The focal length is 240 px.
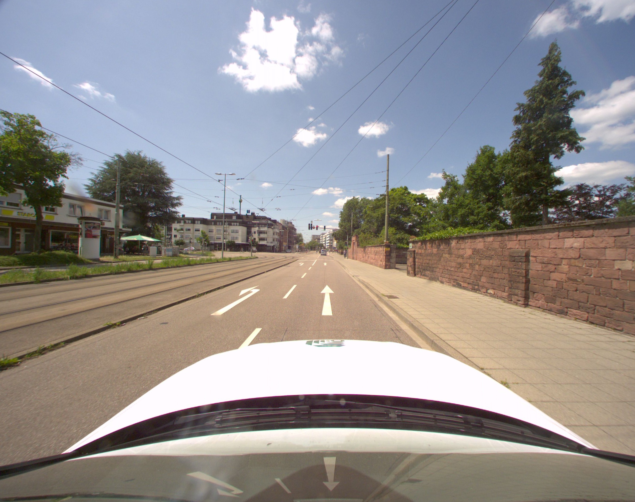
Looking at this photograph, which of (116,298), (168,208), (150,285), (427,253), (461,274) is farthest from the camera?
(168,208)

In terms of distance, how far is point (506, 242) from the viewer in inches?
260

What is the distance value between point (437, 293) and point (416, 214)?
35.7 metres

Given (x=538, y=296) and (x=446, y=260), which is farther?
(x=446, y=260)

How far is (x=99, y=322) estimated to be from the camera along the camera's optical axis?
4.92 meters

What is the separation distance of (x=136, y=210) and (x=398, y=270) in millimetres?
44939

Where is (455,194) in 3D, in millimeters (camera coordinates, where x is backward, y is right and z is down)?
(-35656, 20012, -8234)

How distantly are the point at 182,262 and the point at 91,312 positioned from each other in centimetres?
1466

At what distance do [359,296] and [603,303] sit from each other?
17.3 feet

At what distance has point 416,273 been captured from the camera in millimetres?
13143

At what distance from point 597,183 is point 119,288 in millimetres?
62290

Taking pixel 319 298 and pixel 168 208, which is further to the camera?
pixel 168 208

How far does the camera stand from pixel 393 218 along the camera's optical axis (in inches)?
1529

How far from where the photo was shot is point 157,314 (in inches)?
229

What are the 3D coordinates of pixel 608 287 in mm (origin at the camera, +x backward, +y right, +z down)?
(-4214, 5075, 661)

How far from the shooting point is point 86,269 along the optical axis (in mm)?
11125

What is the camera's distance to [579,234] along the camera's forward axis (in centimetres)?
471

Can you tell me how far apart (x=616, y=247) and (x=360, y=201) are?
170ft

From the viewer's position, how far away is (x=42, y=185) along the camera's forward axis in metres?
16.6

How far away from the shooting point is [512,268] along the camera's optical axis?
6254mm

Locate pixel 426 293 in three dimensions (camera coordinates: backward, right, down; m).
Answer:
(-7.66, 3.37, 1.39)

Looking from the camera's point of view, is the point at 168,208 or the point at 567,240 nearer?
the point at 567,240

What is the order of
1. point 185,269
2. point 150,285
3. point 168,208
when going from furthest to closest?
point 168,208
point 185,269
point 150,285
